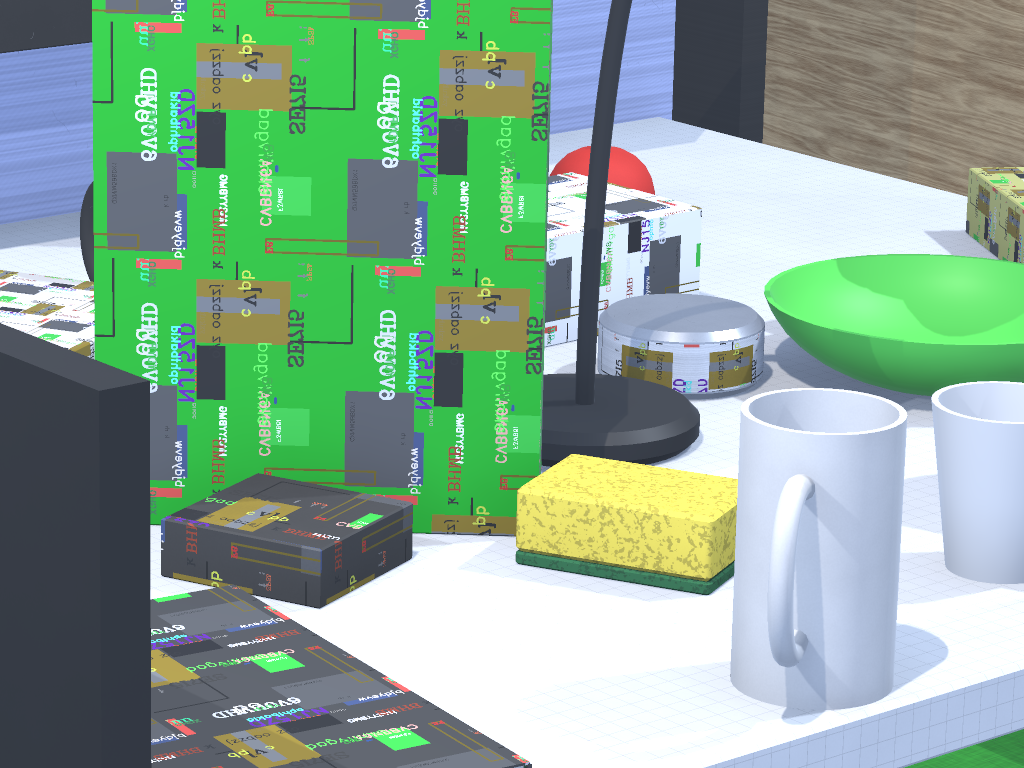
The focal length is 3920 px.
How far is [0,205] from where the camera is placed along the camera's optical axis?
229.6 centimetres

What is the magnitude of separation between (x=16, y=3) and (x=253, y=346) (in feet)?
1.48

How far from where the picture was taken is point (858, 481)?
153.5 centimetres

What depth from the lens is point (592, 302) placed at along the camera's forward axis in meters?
1.89

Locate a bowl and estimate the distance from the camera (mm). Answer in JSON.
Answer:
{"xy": [907, 313], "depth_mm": 2093}

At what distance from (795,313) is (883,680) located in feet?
1.66

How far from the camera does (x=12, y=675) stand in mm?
1330

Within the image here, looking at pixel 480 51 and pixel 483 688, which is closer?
pixel 483 688

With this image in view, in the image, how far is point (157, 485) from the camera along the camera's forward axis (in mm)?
1760

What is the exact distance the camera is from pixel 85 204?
205.2 centimetres

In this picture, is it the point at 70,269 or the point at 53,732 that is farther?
the point at 70,269

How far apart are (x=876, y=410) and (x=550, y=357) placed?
48.7 centimetres

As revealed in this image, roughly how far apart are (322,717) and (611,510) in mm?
248

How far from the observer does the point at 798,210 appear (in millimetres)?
2378

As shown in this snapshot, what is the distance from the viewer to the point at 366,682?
1528 millimetres

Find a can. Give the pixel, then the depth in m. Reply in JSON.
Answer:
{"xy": [683, 343], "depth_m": 1.966}

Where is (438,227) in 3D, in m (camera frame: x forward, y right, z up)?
(1.722, -0.032, 0.069)

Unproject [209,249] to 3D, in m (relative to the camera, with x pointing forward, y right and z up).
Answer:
(1.729, -0.133, 0.059)

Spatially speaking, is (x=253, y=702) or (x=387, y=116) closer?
(x=253, y=702)
